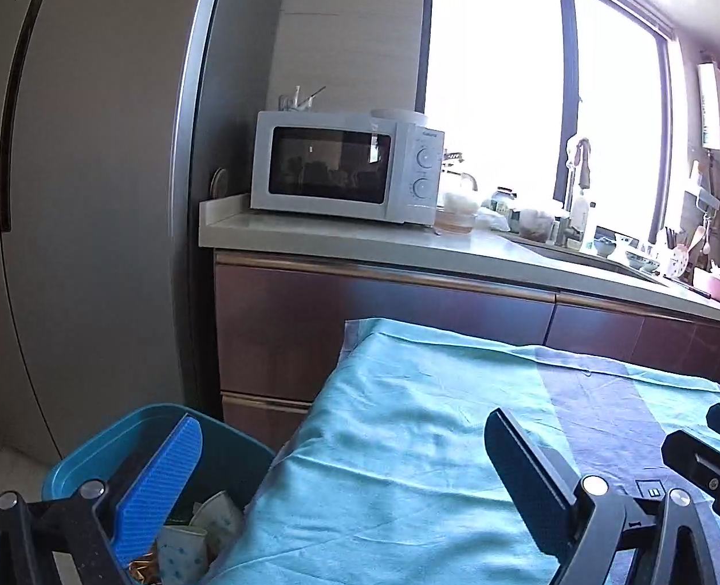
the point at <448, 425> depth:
287 millimeters
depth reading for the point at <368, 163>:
776 millimeters
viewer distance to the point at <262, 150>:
759 millimeters
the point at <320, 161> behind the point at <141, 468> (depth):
710 millimeters
